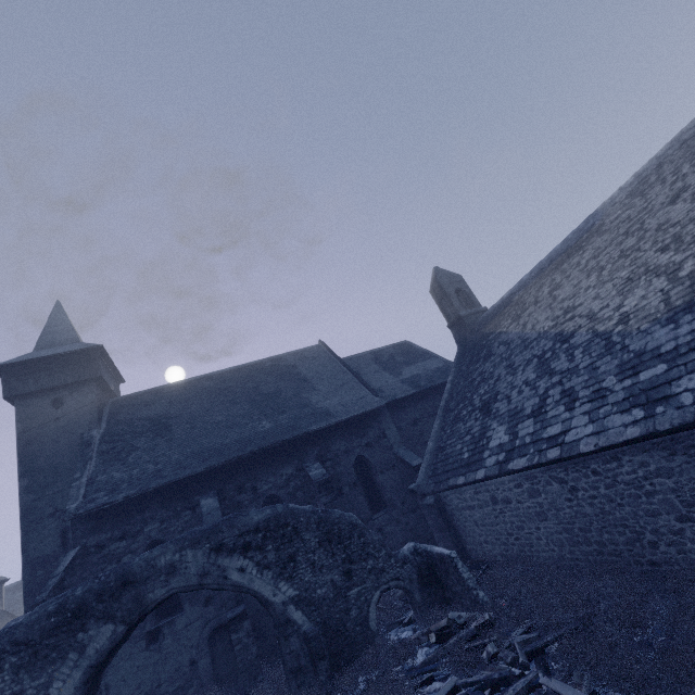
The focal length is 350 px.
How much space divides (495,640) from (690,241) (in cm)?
948

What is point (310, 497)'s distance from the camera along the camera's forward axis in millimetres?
14883

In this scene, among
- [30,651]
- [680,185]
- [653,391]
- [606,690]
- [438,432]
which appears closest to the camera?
[606,690]

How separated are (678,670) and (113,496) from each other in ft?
50.5

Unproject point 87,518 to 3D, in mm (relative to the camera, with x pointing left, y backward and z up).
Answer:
(9443, -12617, -6210)

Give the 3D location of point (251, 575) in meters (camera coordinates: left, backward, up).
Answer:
(2.61, -9.44, -6.18)

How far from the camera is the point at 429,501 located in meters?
13.8

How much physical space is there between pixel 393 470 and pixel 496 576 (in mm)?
7087

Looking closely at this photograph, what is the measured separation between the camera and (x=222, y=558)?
372 inches

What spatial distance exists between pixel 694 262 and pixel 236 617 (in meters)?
15.6

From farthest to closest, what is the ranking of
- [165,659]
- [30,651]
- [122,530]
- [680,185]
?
[122,530] → [165,659] → [680,185] → [30,651]

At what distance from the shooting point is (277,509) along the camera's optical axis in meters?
10.3

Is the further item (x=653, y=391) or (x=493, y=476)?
(x=493, y=476)

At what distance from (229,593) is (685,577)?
12.2m

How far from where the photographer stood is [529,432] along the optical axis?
9773 mm

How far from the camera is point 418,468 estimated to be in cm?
1548

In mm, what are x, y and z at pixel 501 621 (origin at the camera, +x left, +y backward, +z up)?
(-3518, -7957, -6279)

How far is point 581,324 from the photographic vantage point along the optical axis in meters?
9.88

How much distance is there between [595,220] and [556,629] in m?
12.1

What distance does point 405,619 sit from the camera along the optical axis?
34.5ft

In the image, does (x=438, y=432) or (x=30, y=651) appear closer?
(x=30, y=651)

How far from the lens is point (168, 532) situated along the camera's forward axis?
42.8ft

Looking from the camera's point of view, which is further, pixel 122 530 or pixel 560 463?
pixel 122 530
